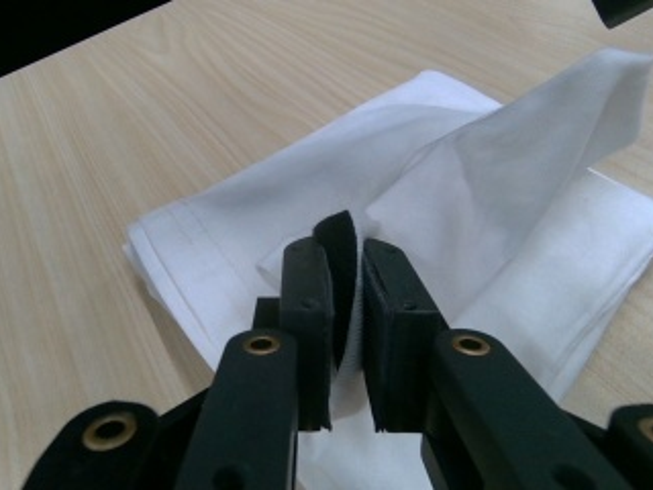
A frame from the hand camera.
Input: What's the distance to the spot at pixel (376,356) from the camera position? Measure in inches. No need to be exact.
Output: The distance between the lens and the spot at pixel (376,356) is 3 inches.
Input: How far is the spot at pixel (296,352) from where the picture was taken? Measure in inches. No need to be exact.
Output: Relative to the camera, the spot at pixel (296,352) sits at a depth of 3 inches.
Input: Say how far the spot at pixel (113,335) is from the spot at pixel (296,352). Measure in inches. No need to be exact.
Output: The spot at pixel (113,335) and the spot at pixel (296,352) are 6 inches apart.
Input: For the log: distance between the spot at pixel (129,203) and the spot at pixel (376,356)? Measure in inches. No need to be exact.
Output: The Euclidean distance from the spot at pixel (129,203) to the spot at pixel (376,356) measures 8 inches.
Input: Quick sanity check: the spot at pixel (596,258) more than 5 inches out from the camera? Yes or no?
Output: Yes.
